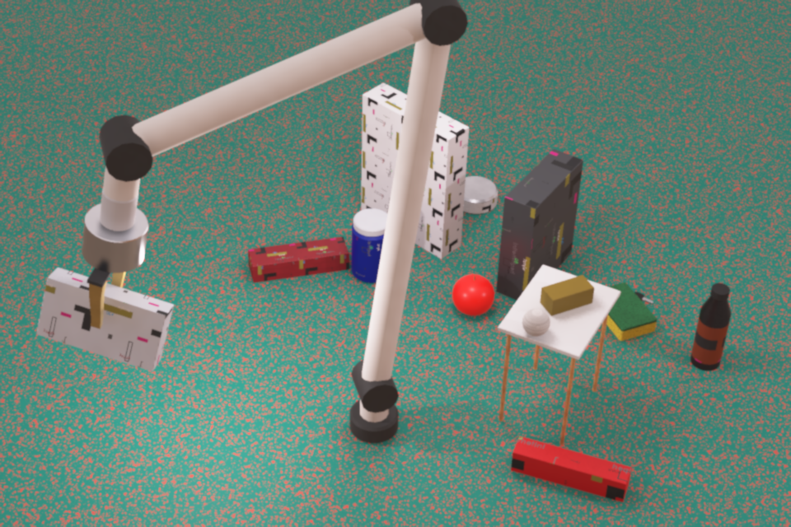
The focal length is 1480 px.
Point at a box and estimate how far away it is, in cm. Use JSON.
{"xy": [567, 295], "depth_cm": 228.7}
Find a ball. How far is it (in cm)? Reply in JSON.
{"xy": [535, 322], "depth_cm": 223.3}
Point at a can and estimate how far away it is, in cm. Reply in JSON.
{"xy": [479, 195], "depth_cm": 283.1}
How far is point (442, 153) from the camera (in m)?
2.591
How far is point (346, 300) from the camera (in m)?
2.637
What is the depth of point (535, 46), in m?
3.327
